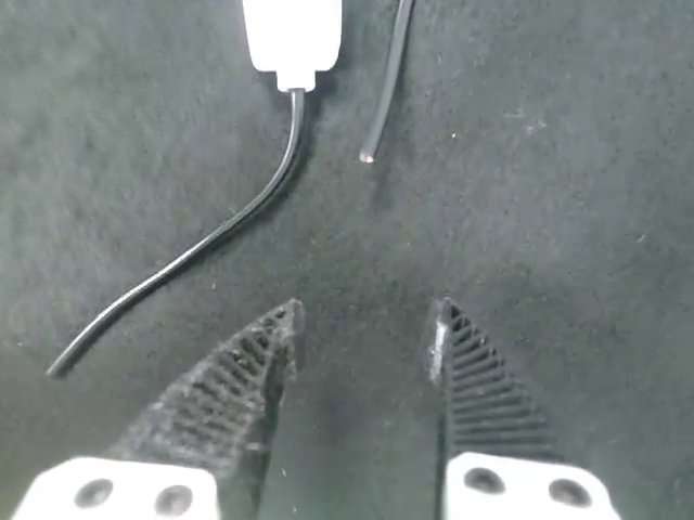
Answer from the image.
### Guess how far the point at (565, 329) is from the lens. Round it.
Around 18 centimeters.

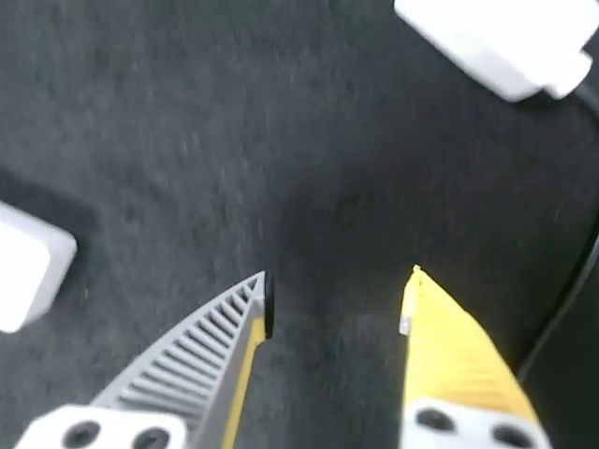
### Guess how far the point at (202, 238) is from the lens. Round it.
Around 14 centimeters.

